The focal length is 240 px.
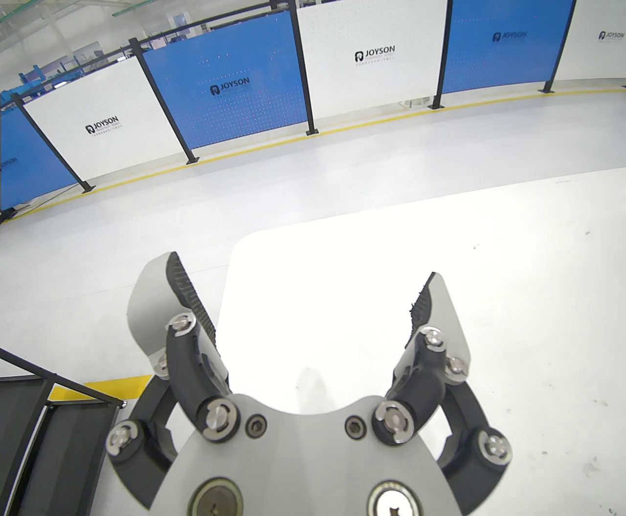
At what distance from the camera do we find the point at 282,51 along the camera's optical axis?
2045mm

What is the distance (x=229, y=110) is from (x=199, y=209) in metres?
1.214

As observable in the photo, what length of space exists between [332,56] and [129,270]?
2554 mm

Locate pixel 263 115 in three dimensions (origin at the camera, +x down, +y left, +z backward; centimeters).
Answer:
(-158.8, 43.4, -243.6)

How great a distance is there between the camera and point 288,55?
6.802 ft

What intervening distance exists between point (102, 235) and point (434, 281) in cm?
259.9

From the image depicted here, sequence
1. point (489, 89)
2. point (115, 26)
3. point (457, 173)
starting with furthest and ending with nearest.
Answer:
1. point (489, 89)
2. point (115, 26)
3. point (457, 173)

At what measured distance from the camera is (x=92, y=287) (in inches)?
59.89

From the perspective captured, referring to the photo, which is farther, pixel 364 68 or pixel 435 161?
pixel 364 68

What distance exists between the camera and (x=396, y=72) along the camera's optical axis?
7.450 ft

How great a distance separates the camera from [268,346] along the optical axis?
28.7cm

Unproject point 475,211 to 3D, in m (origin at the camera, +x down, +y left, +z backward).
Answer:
(-0.091, -0.291, -0.390)

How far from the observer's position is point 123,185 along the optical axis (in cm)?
263.3

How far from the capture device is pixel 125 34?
2.068 metres

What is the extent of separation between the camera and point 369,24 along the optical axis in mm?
1958

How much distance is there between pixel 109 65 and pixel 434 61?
3124 millimetres

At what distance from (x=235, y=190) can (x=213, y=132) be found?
973 millimetres

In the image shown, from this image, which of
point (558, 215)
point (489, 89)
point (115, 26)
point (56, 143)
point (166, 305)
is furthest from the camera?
point (489, 89)

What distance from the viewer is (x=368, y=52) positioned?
212.2cm

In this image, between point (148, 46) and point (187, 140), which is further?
point (187, 140)

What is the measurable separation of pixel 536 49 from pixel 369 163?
2371mm

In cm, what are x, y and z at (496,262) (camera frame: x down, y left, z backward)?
(-0.3, -26.5, -31.4)

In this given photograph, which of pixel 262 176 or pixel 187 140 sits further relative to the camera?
pixel 187 140
